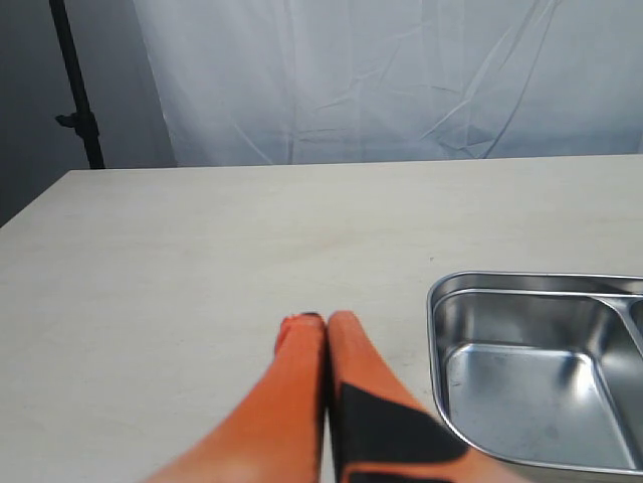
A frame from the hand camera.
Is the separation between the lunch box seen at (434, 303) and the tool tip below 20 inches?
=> Yes.
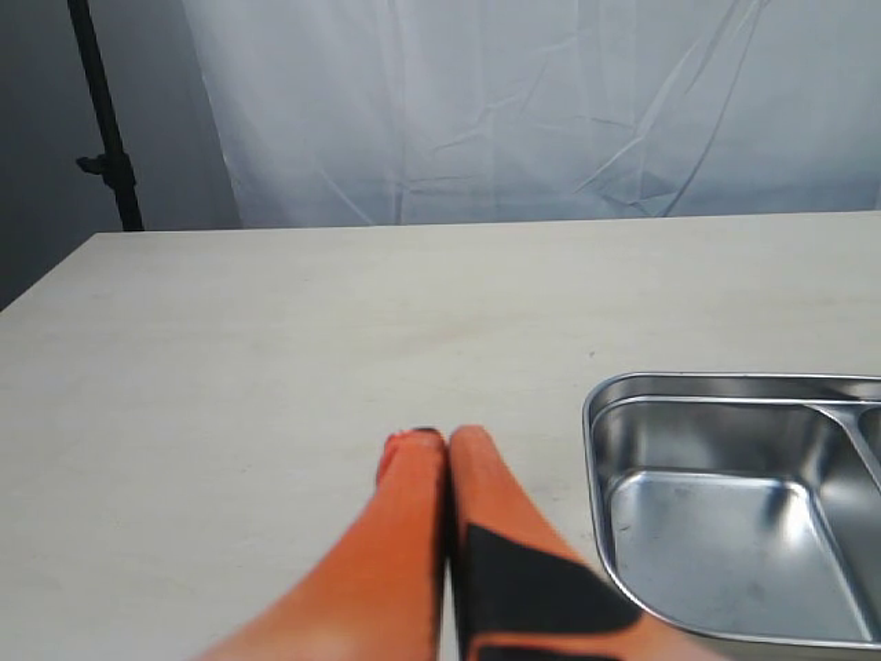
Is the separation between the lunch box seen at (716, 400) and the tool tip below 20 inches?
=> Yes.
